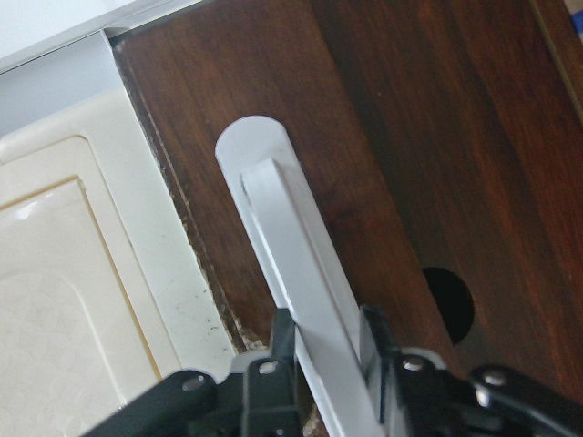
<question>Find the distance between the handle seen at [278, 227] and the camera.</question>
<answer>14.5 cm</answer>
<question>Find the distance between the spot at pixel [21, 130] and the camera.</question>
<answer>20.7 cm</answer>
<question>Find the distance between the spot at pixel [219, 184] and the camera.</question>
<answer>18.2 cm</answer>
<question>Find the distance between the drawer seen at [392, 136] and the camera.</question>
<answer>19.6 cm</answer>
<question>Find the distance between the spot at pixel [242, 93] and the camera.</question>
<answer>18.2 cm</answer>
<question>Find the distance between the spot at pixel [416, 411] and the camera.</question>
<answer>9.0 cm</answer>
